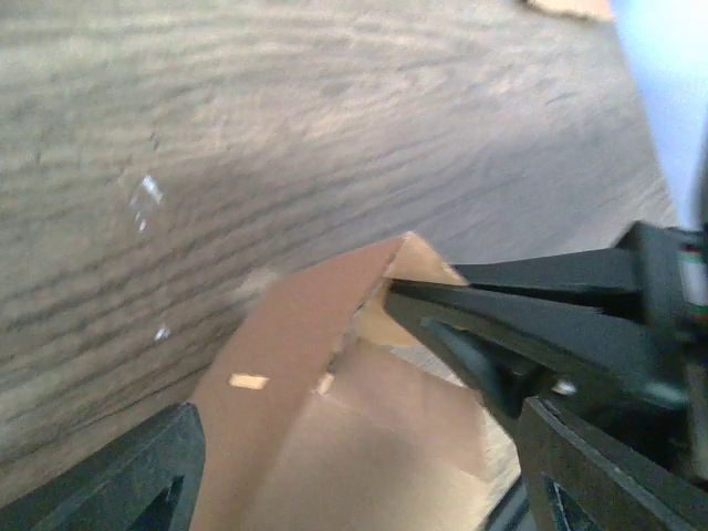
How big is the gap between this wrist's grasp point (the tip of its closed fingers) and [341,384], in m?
0.030

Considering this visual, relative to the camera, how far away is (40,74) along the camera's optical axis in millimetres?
173

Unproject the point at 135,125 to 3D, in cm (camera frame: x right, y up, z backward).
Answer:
(-10.0, 6.4, -19.2)

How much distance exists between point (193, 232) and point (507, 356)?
0.146m

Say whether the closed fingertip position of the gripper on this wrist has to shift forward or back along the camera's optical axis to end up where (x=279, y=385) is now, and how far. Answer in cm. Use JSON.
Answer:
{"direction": "forward", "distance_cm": 3.4}

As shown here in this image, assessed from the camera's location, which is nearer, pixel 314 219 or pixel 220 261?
pixel 220 261

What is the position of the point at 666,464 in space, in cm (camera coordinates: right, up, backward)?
(8.2, -5.2, -11.4)

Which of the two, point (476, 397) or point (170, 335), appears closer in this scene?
point (476, 397)

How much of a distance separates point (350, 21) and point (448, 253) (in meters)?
0.165

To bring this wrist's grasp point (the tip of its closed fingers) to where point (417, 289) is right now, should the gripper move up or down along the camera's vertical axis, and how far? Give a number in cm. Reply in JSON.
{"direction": "up", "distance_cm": 2.8}

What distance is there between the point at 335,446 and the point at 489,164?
286 millimetres

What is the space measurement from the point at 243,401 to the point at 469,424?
72 mm

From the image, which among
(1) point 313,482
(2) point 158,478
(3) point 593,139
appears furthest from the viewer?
(3) point 593,139

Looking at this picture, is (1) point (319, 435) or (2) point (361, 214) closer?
(1) point (319, 435)

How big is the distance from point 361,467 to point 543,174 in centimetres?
34.9

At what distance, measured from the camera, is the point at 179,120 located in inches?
8.02

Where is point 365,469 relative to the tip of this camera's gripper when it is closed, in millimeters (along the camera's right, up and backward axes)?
(1, -18, -19)

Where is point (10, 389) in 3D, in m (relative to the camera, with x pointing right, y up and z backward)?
(-0.125, -0.043, -0.153)

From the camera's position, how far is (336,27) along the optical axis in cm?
27.0

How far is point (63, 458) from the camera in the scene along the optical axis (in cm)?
16.0

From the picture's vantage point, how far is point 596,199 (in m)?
0.444

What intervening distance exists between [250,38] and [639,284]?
0.219 metres

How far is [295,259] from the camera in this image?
0.752 ft

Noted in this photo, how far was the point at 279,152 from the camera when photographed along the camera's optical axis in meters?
0.233

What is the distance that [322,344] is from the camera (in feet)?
0.414

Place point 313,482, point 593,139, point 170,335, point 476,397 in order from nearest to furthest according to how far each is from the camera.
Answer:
point 313,482, point 476,397, point 170,335, point 593,139

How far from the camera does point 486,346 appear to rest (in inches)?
6.47
